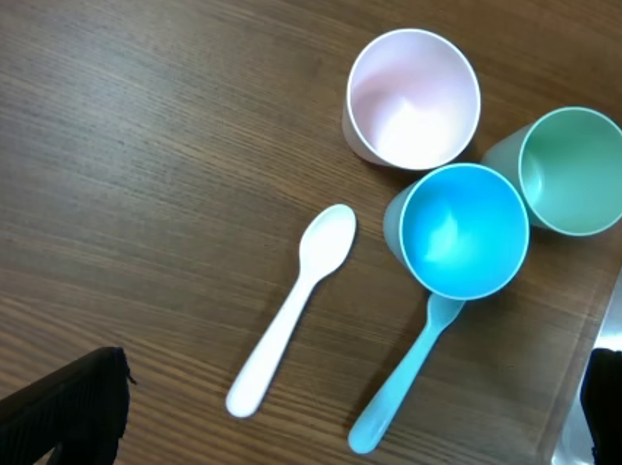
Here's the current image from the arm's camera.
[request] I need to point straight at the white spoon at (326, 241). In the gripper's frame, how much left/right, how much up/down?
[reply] It's 0.9 inches left and 3.7 inches down.
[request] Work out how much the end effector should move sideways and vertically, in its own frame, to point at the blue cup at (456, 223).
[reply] You'd move 2.7 inches right and 3.5 inches down.
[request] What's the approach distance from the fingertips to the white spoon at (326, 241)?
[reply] 8.3 inches more.
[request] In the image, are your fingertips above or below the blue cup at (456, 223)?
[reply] In the image, the fingertips are below the blue cup at (456, 223).
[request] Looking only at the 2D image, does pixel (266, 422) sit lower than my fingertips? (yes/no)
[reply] Yes.
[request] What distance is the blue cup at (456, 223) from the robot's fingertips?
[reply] My estimate: 9.9 inches.
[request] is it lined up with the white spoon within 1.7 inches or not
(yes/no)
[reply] No.
